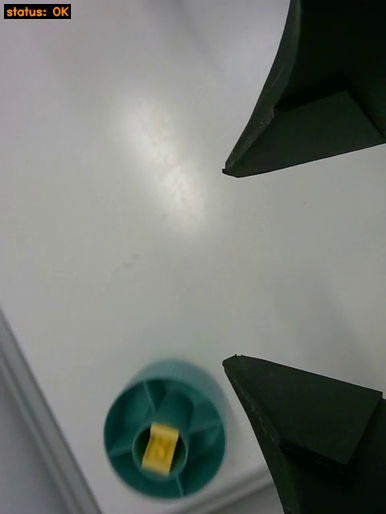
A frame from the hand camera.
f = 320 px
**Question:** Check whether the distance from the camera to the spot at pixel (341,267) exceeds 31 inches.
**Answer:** No

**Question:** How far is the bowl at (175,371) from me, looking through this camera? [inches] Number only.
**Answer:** 15.4

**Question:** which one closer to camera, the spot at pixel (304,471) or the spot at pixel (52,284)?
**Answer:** spot at pixel (304,471)

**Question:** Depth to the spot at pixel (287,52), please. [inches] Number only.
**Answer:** 2.9

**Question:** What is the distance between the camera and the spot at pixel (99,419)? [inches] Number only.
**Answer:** 18.8

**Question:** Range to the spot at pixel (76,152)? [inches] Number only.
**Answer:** 19.2

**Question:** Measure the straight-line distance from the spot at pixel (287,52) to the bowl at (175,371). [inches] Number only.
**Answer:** 14.8

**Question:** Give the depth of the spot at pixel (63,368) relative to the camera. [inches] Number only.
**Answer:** 19.1

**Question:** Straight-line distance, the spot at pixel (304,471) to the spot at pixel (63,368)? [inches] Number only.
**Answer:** 19.2

